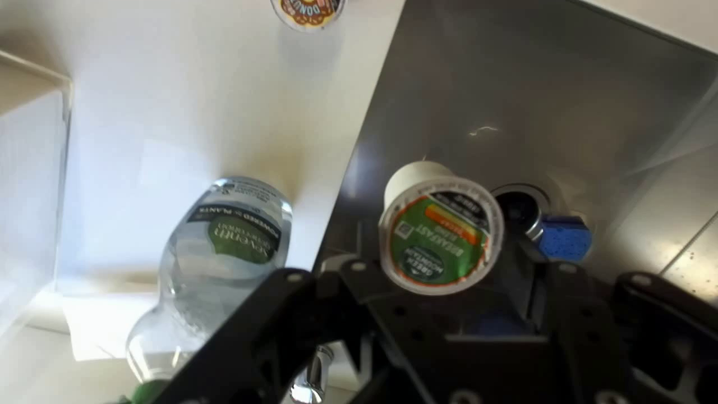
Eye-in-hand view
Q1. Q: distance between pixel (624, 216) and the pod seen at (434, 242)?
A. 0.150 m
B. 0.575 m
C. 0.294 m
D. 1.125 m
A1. B

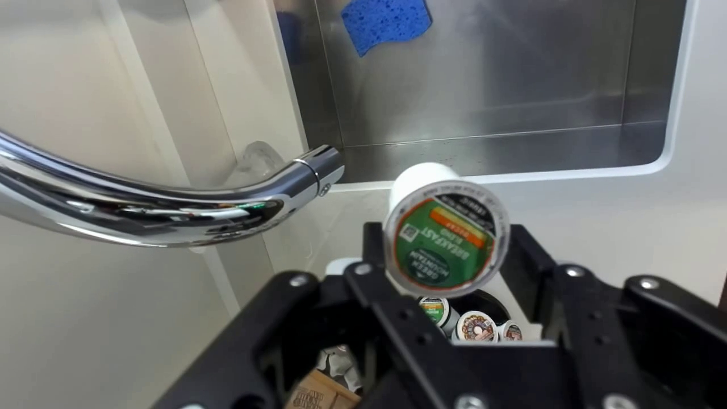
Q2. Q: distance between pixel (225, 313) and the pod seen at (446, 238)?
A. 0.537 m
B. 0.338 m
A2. A

